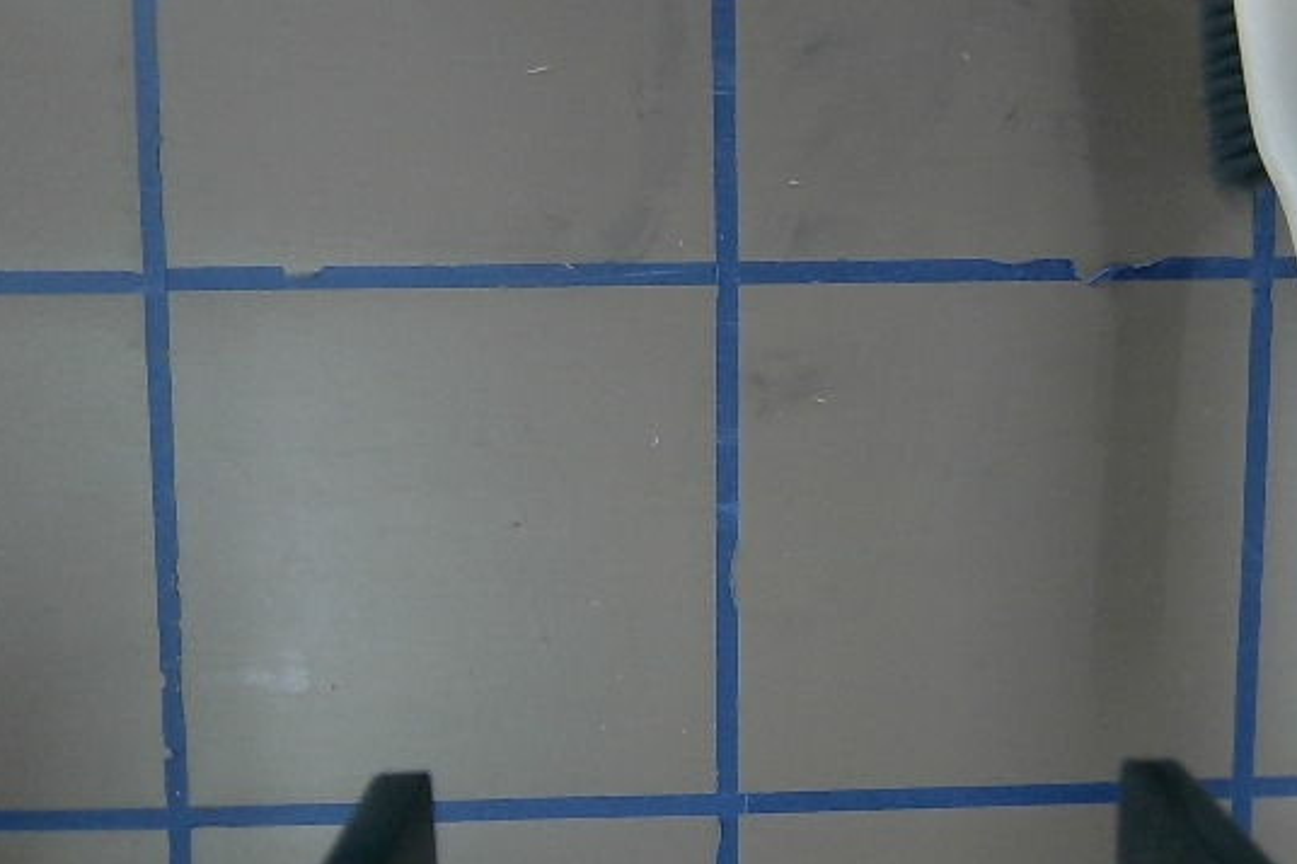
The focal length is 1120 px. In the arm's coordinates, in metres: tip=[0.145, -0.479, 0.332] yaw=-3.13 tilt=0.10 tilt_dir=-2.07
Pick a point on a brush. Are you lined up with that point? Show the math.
Brush: at (1276, 71)
Going straight down, the gripper lands at: (686, 506)
Gap right in the image ≈ 0.231 m
Gap up in the image ≈ 0.171 m
Image right, in the arm's axes = (cos(yaw), sin(yaw)) = (cos(-3.13), sin(-3.13)) = (-1.000, -0.012)
Image up, in the arm's axes = (-sin(yaw), cos(yaw)) = (0.012, -1.000)
Move = gap right × image right + gap up × image up = 0.231 × (-1.000, -0.012) + 0.171 × (0.012, -1.000) = (-0.229, -0.174) m
New position = tip + move = (0.145, -0.479) + (-0.229, -0.174) = (-0.084, -0.653) m
Length of the move = √((-0.229)² + (-0.174)²) = 0.288 m
Lined up (within 0.02 m)? 0.288 ≥ 0.02, so no
